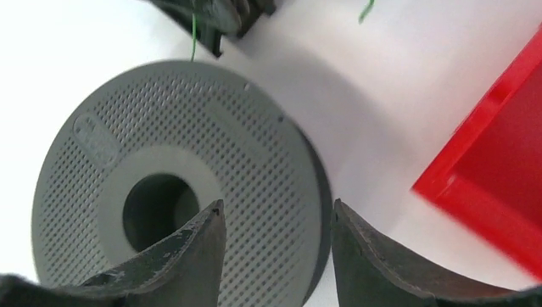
Q: Find the depth of pixel (68, 261).
A: about 0.238 meters
Q: Compute the depth of pixel (147, 154) in camera coordinates.
A: about 0.234 meters
Q: Is pixel (496, 9) less than 0.32 meters from the camera? Write 1 for yes and 0 for no.
A: 1
Q: need distance pixel (496, 9) to pixel (68, 261)
A: about 0.334 meters
Q: Depth reading at pixel (97, 186)?
A: about 0.241 meters
Q: Which object lies further away from the lens, pixel (254, 233) or pixel (130, 214)?
A: pixel (130, 214)
Q: If I'm looking through this camera, how far away is pixel (452, 142)?
A: about 0.184 meters
Q: Calculate the distance from pixel (254, 233) to pixel (452, 142).
A: about 0.117 meters
